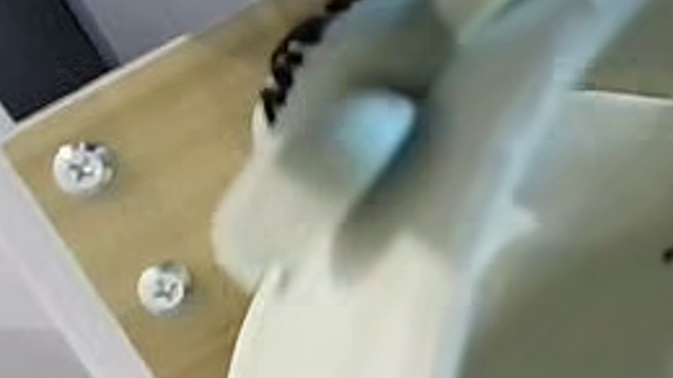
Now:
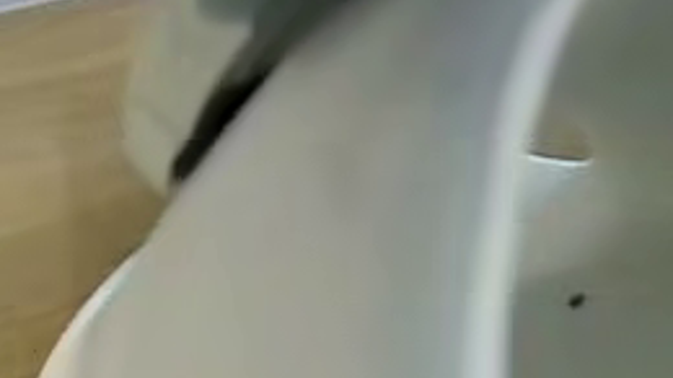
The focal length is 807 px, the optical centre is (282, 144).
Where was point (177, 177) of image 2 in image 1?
on the gripper
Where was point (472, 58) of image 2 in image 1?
moved
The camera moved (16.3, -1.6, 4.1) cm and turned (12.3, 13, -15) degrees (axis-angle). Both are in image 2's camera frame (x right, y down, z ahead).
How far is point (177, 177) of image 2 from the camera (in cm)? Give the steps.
Same point in image 1: it moves with the camera, so can't triangulate
Estimated depth ≈ 10.5 cm
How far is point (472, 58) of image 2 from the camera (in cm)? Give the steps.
Same point in image 1: it moved, so can't triangulate
Estimated depth ≈ 7.0 cm
